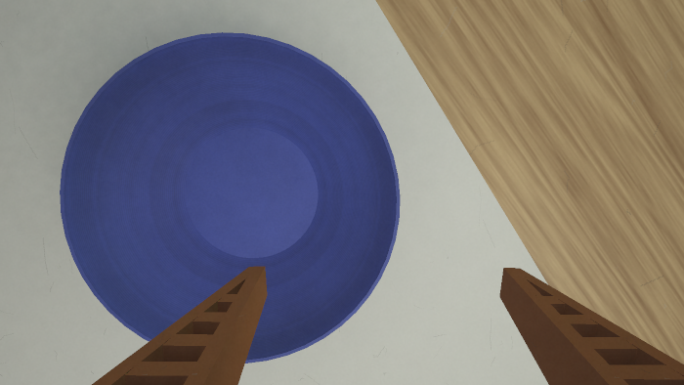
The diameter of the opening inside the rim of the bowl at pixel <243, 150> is 12.8 centimetres.
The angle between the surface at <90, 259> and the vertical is 28°.
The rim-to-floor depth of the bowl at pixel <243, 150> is 3.6 centimetres.
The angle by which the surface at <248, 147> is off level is 0°.
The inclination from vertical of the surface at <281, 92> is 44°.
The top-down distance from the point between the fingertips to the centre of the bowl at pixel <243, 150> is 5.5 centimetres.
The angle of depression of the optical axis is 82°.
